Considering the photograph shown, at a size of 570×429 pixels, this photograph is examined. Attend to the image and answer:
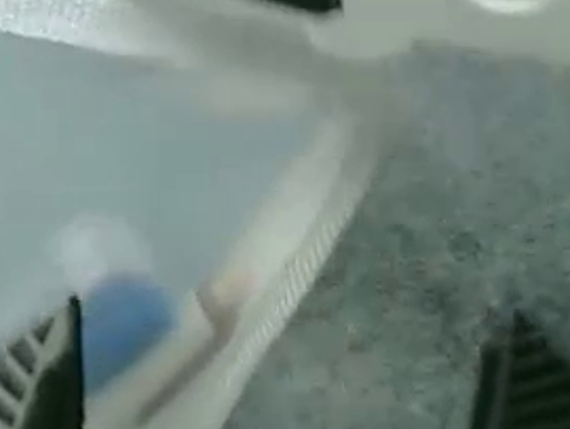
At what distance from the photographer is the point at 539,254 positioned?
0.35 meters

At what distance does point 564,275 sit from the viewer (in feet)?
1.13

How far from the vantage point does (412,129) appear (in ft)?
1.26

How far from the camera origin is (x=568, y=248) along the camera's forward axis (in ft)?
1.15

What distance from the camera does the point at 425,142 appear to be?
1.247 feet

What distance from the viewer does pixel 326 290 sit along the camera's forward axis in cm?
33.3

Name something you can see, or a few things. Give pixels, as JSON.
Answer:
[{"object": "stationery", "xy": [121, 328]}]

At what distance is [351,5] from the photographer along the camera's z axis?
96mm

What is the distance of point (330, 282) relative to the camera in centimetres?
33.6
